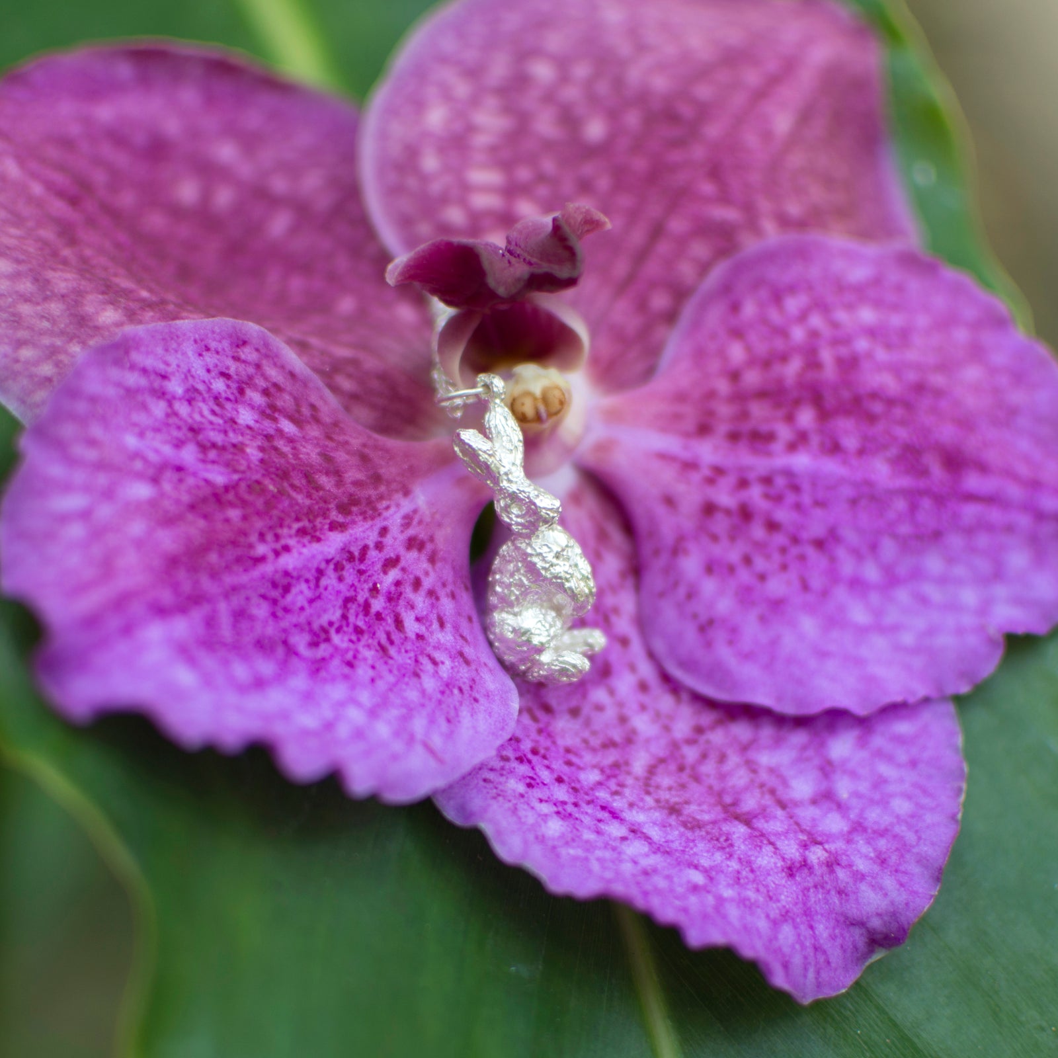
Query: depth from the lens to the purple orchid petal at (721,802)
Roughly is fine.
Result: 115 millimeters
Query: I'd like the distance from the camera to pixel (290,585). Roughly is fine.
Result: 104 millimeters
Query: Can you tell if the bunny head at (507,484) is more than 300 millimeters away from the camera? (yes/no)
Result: No
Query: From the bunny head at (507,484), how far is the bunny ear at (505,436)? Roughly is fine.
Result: 4 millimeters
